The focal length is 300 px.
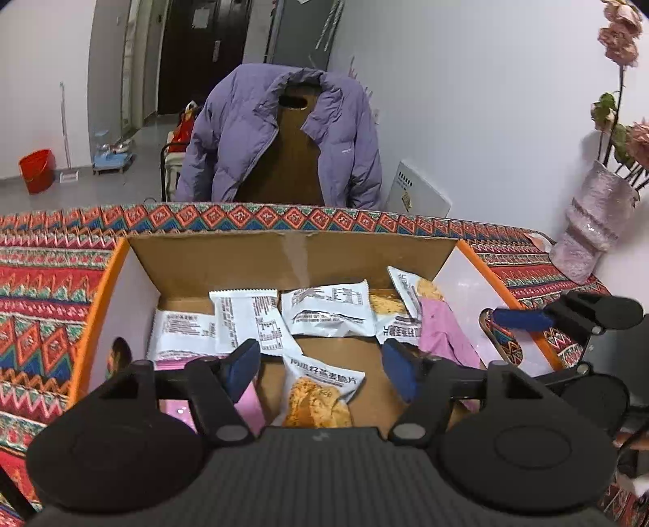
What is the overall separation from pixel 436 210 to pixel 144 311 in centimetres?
110.4

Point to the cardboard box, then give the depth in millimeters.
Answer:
(284, 255), 260 millimeters

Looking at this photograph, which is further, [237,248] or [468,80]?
[468,80]

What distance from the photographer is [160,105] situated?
3416 mm

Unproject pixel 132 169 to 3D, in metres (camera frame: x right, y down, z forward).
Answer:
(-1.595, -0.853, 2.080)

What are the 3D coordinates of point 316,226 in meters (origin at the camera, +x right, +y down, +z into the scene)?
(-0.008, -0.059, 0.403)

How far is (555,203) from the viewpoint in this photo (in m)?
0.620

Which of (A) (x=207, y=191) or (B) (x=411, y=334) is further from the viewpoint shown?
(A) (x=207, y=191)

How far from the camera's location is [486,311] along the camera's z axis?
0.872ft

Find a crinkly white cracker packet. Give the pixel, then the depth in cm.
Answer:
(319, 394), 17.8 cm

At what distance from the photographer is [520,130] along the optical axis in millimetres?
699

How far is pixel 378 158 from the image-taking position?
1011 mm

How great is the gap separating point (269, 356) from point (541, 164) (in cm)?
85.9

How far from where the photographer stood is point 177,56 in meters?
3.042

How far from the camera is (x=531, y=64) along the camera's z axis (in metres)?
0.587

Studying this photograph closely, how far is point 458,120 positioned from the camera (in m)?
0.957

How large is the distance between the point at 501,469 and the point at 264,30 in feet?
15.050

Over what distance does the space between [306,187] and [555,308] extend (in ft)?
3.037

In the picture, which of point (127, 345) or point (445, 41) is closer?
point (127, 345)
